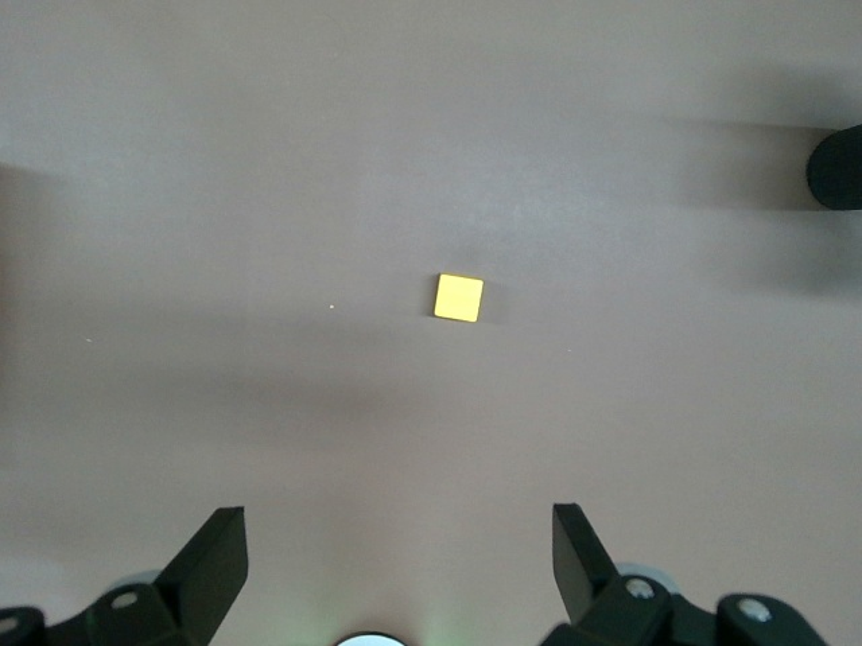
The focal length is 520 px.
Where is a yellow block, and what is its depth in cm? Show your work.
Pixel: (458, 298)
Edges: (434, 294), (481, 301)
Span in pixels = √((481 - 434)² + (301 - 294)²) = 48 px
Physical span ≈ 5.5 cm
Distance from the camera = focal length · physical span / span in pixels = 520 · 5.5 / 48 = 59.6 cm
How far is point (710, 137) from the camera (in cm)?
62.2
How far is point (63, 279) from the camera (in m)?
0.650
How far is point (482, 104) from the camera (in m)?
0.617
